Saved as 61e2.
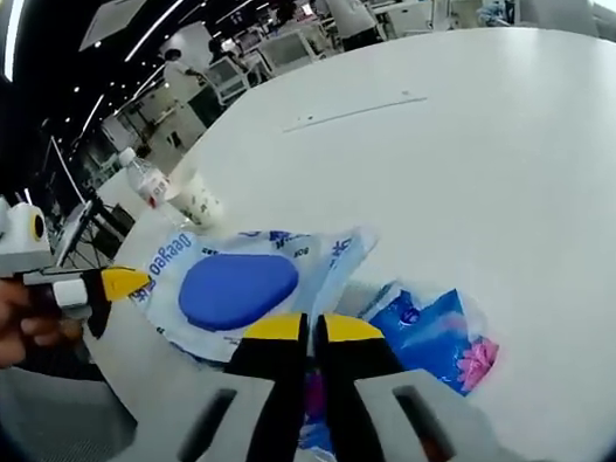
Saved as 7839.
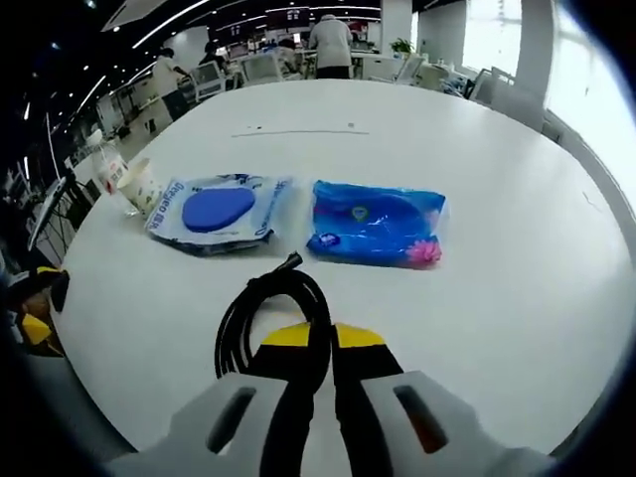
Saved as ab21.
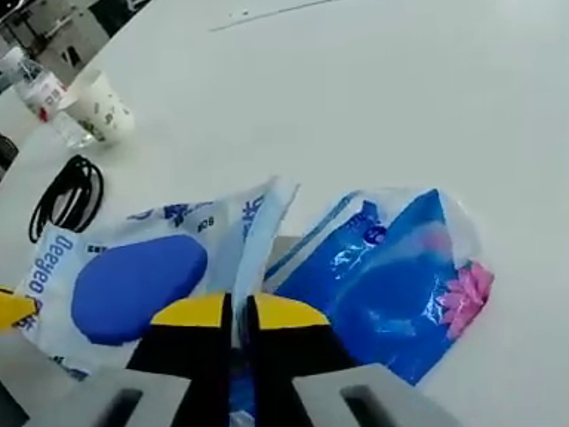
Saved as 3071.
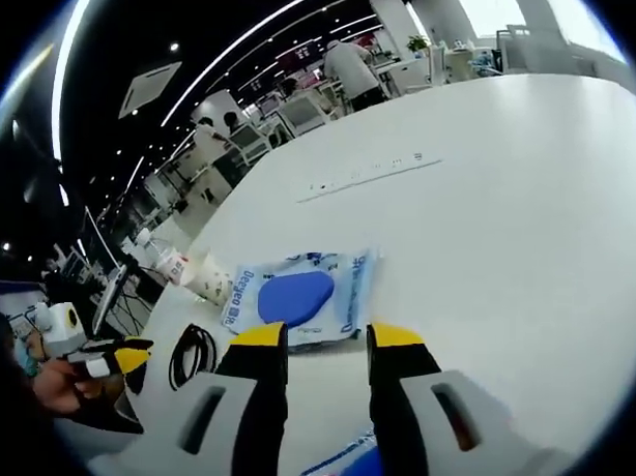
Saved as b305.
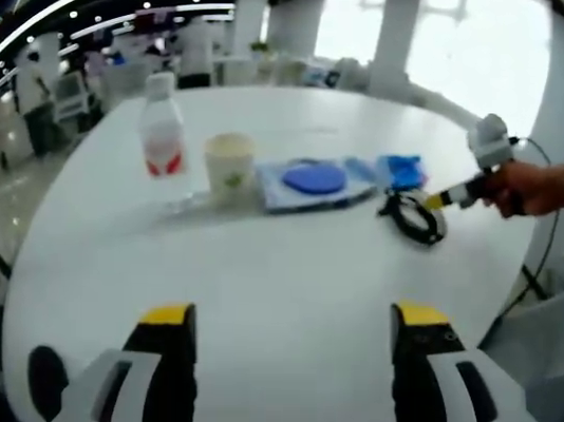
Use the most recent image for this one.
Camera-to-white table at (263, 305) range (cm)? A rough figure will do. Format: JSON {"estimate_cm": 20}
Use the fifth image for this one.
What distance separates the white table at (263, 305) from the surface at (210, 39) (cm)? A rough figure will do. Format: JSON {"estimate_cm": 264}
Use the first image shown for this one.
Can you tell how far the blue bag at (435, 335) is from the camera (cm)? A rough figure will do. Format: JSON {"estimate_cm": 12}
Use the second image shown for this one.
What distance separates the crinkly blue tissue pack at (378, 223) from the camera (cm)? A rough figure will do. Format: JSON {"estimate_cm": 20}
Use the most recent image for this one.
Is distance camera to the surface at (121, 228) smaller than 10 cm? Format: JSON {"estimate": false}
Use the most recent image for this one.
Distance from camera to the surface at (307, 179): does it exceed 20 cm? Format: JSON {"estimate": true}
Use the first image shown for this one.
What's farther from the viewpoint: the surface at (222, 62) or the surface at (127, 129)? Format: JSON {"estimate": "surface at (127, 129)"}
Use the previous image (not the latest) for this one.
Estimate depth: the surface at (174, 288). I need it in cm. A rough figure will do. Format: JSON {"estimate_cm": 49}
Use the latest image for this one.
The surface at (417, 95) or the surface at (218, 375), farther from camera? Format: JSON {"estimate": "surface at (417, 95)"}
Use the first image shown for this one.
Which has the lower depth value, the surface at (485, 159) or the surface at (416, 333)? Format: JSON {"estimate": "surface at (416, 333)"}
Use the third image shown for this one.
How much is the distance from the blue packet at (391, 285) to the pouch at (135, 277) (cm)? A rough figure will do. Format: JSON {"estimate_cm": 13}
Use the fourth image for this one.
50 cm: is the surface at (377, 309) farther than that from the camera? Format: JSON {"estimate": false}
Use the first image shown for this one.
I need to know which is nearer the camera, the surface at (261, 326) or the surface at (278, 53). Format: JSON {"estimate": "surface at (261, 326)"}
